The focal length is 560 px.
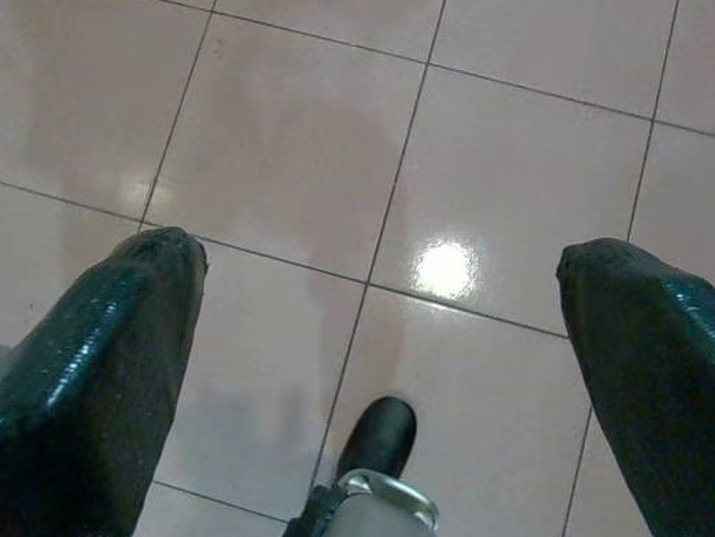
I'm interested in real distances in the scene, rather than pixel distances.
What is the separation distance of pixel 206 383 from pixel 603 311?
24.93 inches

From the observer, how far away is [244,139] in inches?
27.80

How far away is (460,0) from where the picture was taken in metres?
0.725

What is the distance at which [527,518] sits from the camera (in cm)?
63.7

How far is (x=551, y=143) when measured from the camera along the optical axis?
0.700 metres

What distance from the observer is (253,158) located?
0.702 metres

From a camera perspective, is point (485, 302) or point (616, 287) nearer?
point (616, 287)

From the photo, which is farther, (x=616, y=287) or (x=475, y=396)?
(x=475, y=396)

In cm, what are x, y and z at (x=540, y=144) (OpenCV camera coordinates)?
(23.1, -15.7, 70.0)

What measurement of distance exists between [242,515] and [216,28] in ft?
2.002

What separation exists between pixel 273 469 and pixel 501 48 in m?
0.596

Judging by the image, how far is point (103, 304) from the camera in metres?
0.068

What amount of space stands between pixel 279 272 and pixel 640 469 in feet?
2.041

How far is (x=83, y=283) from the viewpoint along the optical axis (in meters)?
0.072

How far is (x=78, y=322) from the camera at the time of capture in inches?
2.55

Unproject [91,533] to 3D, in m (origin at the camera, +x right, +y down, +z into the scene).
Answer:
(-0.031, 0.031, 0.065)

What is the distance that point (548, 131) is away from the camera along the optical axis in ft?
2.303

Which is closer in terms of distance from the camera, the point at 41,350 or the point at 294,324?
the point at 41,350

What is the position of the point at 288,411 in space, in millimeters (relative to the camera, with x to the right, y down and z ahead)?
(-81, 168, 661)

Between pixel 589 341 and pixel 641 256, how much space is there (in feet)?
0.051

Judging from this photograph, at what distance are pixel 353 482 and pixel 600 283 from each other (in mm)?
414
